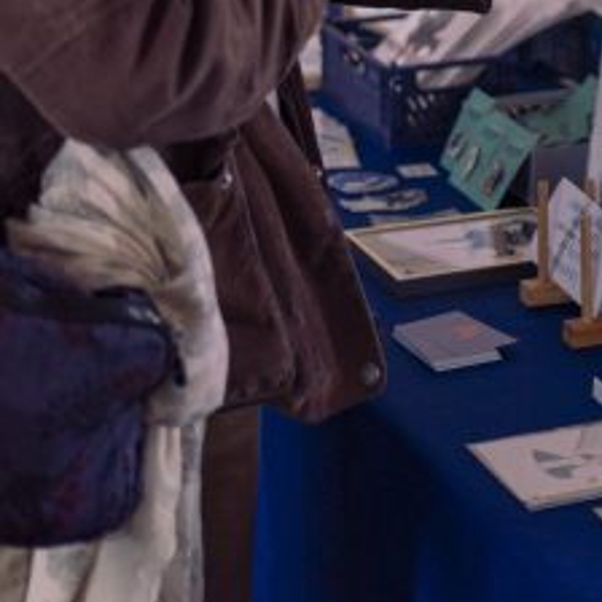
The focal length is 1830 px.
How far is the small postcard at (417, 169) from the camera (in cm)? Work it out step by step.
Endpoints: (397, 172), (437, 169)
True span: about 4.6 cm
Span in the image = sqrt((437 - 397)^2 + (172 - 169)^2) = 40 px
Distance from the camera = focal length * true span / span in the image = 1830 * 4.6 / 40 = 210.4 cm
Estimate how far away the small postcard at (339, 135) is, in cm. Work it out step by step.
Endpoints: (319, 108), (333, 170)
True span: about 7.5 cm
Span in the image = sqrt((333 - 319)^2 + (170 - 108)^2) = 64 px
Distance from the camera = focal length * true span / span in the image = 1830 * 7.5 / 64 = 214.5 cm
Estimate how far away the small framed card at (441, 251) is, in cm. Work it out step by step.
Endpoints: (357, 253), (536, 228)
True span: about 17.8 cm
Span in the image = sqrt((536 - 357)^2 + (253 - 228)^2) = 181 px
Distance from the camera = focal length * true span / span in the image = 1830 * 17.8 / 181 = 180.0 cm
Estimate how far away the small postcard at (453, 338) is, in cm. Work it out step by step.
Endpoints: (392, 332), (514, 344)
True span: about 10.8 cm
Span in the image = sqrt((514 - 392)^2 + (344 - 332)^2) = 123 px
Distance from the camera = focal length * true span / span in the image = 1830 * 10.8 / 123 = 160.7 cm
